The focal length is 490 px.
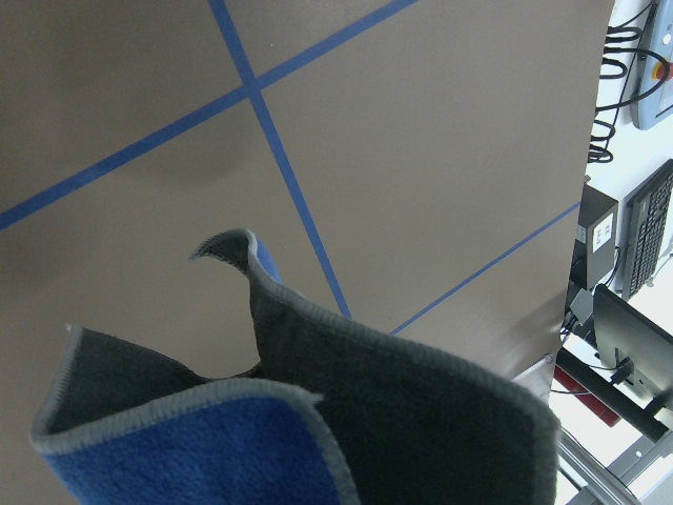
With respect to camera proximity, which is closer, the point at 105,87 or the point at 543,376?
the point at 105,87

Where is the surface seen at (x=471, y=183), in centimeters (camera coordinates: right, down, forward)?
(15.4, -8.2, 56.0)

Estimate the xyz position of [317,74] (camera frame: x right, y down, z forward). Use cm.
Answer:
(-1.5, -14.0, 37.9)

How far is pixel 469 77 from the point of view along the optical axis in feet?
1.528

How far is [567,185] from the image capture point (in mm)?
678

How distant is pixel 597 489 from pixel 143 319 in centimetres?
125.3

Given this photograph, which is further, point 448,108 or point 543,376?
point 543,376

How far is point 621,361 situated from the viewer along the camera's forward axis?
3.287 feet

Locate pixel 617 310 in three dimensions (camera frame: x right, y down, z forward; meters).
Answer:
(0.499, 0.099, 0.868)

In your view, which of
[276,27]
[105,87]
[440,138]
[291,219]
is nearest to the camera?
[105,87]

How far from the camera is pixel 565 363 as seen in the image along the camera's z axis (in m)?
1.070

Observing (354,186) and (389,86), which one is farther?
(354,186)

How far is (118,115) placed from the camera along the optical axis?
318mm

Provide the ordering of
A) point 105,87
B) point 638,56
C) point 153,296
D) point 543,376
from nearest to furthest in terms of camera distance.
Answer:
point 105,87 → point 153,296 → point 638,56 → point 543,376

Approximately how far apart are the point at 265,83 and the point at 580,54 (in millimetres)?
376

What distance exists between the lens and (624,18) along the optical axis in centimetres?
68.9

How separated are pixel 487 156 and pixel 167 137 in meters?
0.352

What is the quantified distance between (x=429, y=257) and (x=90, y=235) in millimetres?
379

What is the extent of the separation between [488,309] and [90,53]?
0.641m

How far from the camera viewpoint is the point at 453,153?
0.514 meters

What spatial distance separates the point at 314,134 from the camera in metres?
0.408

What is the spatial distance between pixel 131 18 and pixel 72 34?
35mm

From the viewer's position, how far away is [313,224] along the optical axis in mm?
464
